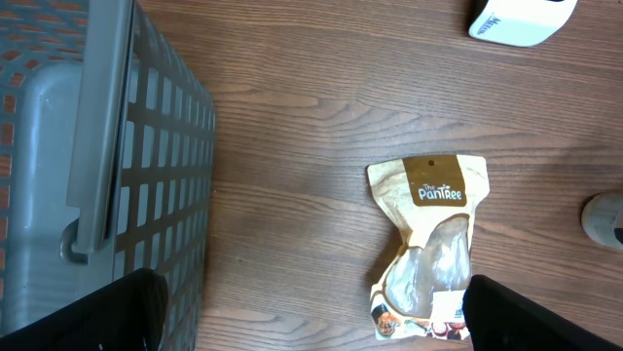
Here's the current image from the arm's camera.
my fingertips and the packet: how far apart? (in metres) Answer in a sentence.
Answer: From the end effector fingertips to the packet it is 0.313 metres.
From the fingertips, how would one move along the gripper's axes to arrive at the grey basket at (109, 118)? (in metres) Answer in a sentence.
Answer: Seen from the gripper's frame, the fingertips reach the grey basket by moving 0.093 metres left, 0.033 metres up and 0.071 metres forward.
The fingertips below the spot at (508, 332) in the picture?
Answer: No.
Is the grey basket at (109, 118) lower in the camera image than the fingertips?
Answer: No.
